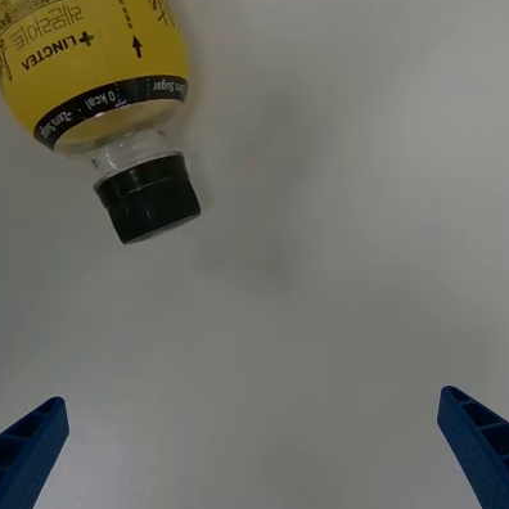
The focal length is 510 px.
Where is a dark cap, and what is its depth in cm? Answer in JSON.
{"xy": [143, 201], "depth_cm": 16.0}
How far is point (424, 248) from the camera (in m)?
0.213
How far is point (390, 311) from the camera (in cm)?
21.3
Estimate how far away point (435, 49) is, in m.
0.212
